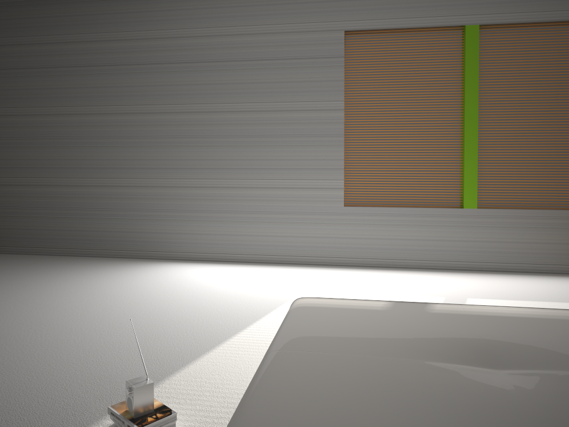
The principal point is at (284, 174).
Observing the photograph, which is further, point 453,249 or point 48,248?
point 48,248

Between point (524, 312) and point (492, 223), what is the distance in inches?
127

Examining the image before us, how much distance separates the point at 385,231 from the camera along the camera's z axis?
212 inches

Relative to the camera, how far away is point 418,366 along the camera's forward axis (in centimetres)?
159

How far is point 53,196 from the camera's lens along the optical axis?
19.8 ft

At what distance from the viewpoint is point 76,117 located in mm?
5954

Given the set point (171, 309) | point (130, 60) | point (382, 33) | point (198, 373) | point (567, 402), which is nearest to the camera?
point (567, 402)

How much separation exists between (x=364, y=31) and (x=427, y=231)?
2279 mm

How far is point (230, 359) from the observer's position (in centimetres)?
292

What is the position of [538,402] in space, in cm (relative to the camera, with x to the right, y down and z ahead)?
(70, 63, 136)

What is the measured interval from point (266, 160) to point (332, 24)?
1.67 metres

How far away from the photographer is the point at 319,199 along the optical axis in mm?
5482

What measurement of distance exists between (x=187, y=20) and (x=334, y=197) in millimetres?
2643

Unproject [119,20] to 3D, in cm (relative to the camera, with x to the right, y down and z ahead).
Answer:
(-195, -182, 582)

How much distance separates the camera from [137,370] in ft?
9.11

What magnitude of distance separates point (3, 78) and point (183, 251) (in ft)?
10.3

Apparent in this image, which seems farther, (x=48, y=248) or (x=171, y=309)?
(x=48, y=248)

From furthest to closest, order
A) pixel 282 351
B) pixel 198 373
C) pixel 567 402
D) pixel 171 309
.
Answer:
pixel 171 309, pixel 198 373, pixel 282 351, pixel 567 402

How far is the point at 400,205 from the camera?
17.8 feet

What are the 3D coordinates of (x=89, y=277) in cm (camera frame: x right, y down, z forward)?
(-197, 104, 494)

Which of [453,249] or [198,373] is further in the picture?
[453,249]

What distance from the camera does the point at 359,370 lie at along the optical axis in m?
1.57

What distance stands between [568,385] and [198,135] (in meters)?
4.74
